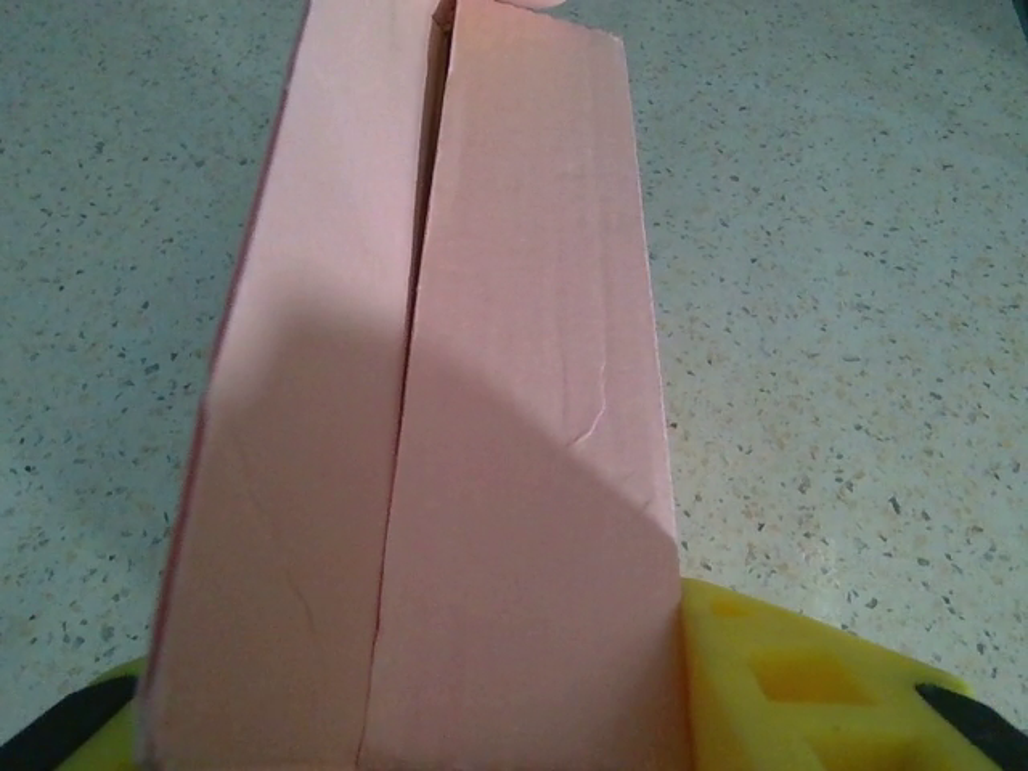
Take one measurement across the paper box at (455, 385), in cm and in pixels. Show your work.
True size ≈ 6.0 cm
Edges: (209, 385), (659, 385)
Size in pixels = 659 - 209 = 450 px
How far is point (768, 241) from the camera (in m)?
0.25
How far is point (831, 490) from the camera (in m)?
0.20
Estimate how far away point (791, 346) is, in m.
0.23
